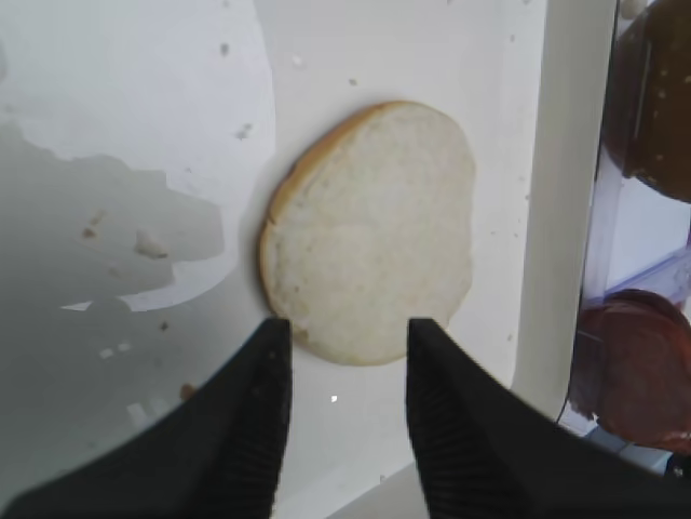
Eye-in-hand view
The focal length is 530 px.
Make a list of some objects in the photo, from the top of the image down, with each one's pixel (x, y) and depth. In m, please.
- brown round object: [647, 128], 0.212 m
- white plastic tray: [145, 146], 0.131 m
- white round bread slice: [368, 233], 0.169 m
- dark red object: [632, 367], 0.240 m

